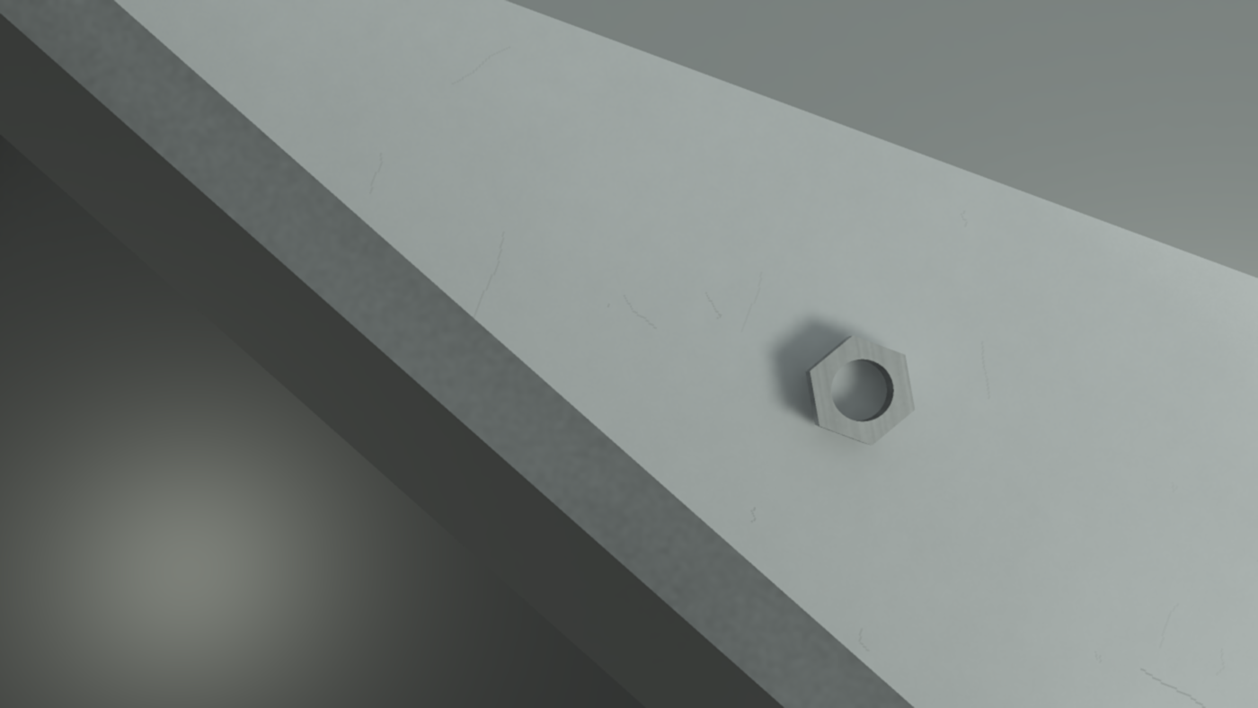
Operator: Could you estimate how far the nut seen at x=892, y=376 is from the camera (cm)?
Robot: 28.4 cm
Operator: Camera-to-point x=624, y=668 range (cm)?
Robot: 12.3 cm
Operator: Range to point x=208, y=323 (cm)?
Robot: 29.1 cm
